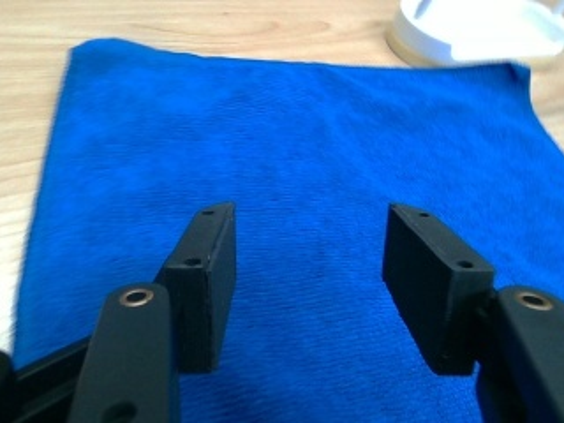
Measured from the camera, point x=74, y=171 is 0.16 m away.
The depth of point x=474, y=106 is 0.26 m.
The distance between the lens and point x=335, y=335 is 0.15 m.
Between point x=459, y=291 and the cloth located at x=298, y=177, the one that lies farther from the camera is the cloth located at x=298, y=177.
From the lens, point x=397, y=140 is about 0.22 m away.
The scene depth at point x=164, y=300 is 0.07 m.
